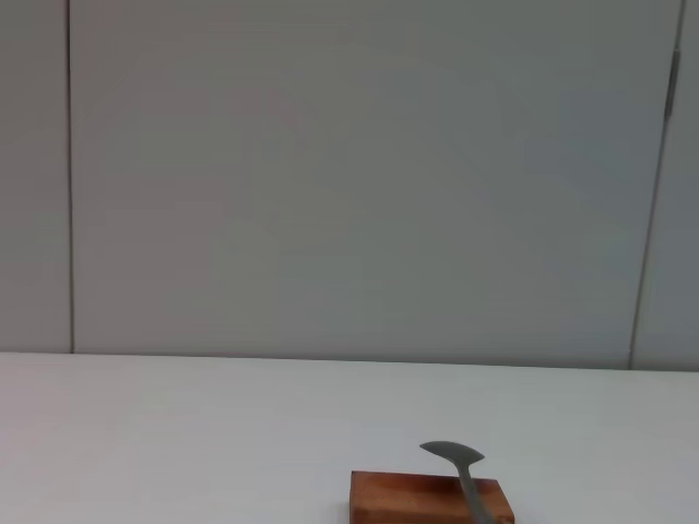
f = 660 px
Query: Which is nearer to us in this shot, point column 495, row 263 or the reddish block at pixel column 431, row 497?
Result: The reddish block at pixel column 431, row 497
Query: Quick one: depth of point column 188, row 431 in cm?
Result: 34.1 cm
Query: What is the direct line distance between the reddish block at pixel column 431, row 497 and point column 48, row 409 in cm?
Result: 21.7 cm
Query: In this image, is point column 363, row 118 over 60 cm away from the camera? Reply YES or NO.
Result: NO
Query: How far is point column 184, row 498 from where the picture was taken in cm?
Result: 27.9 cm
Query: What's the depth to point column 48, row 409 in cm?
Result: 35.8 cm
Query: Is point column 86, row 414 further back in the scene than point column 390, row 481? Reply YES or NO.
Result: YES
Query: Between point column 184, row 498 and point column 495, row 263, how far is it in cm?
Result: 27.7 cm
